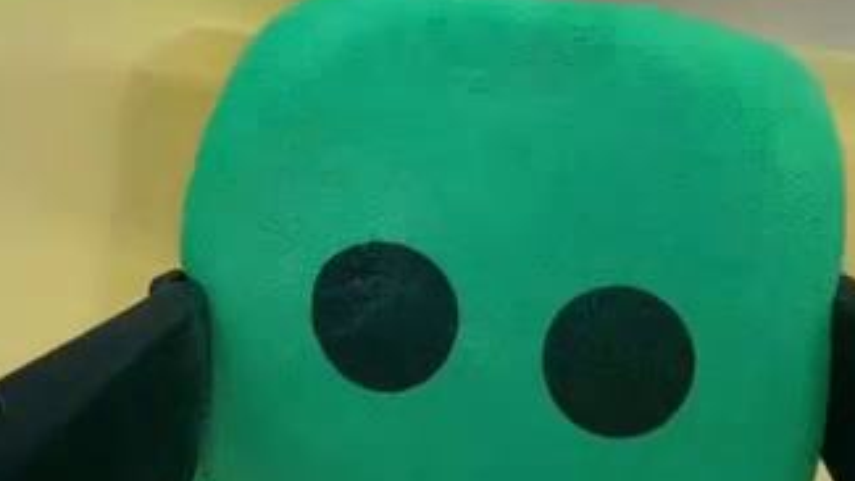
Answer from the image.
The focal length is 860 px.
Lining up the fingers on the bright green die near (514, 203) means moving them 0.3 centimetres to the left and 1.9 centimetres up.
